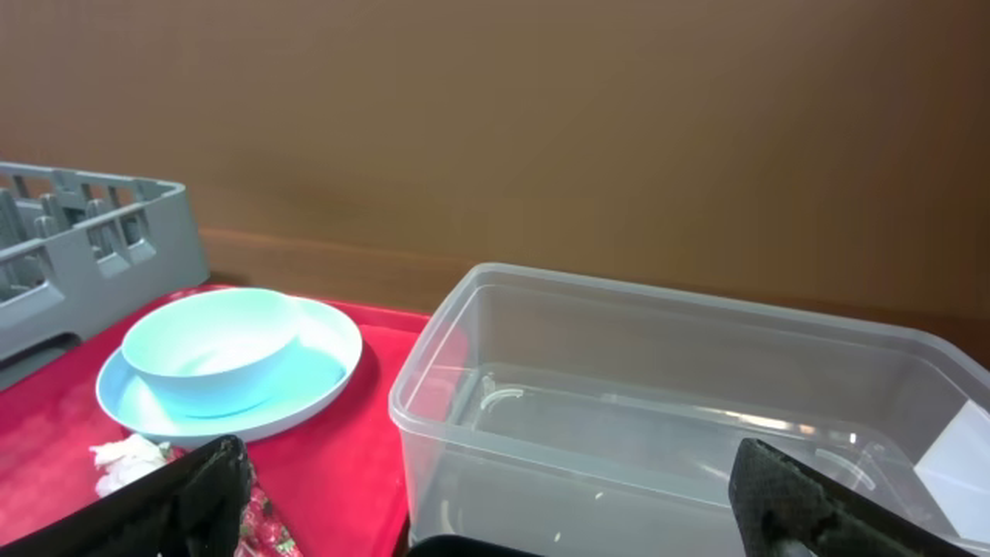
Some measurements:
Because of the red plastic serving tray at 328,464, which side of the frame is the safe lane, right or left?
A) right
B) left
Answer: A)
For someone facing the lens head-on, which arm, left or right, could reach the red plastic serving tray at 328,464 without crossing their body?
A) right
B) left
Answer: A)
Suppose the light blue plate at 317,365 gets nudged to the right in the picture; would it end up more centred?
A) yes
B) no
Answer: A)
